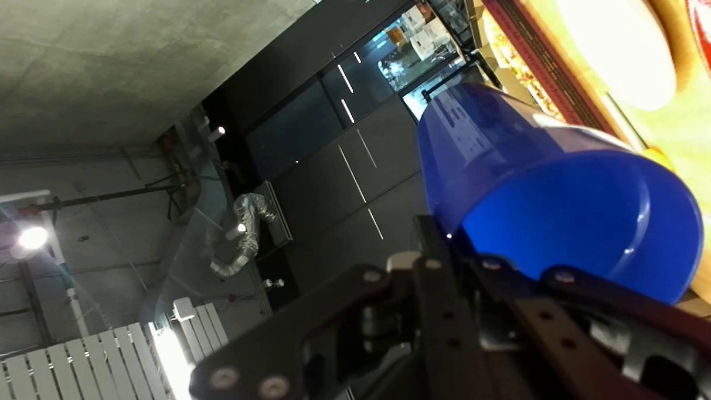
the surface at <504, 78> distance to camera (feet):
3.5
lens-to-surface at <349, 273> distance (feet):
0.4
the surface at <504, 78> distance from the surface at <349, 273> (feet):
3.5
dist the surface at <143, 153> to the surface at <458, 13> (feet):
14.5
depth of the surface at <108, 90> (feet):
13.1
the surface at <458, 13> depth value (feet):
19.0
